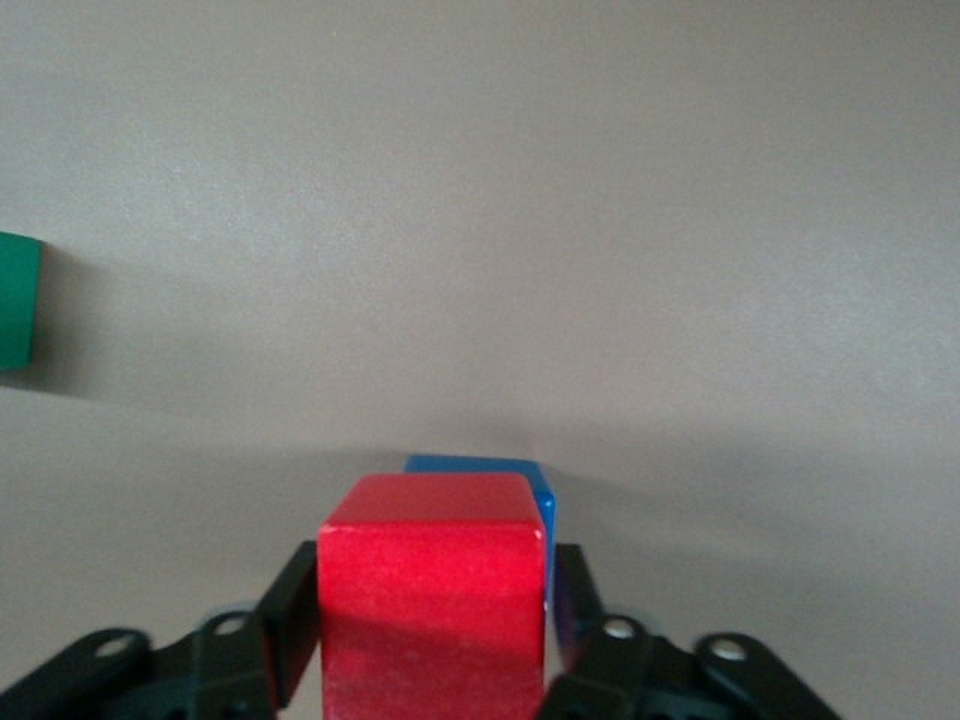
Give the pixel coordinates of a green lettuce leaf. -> I can't find the green lettuce leaf in this picture.
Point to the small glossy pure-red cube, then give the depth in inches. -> <432, 593>, 5.0 inches
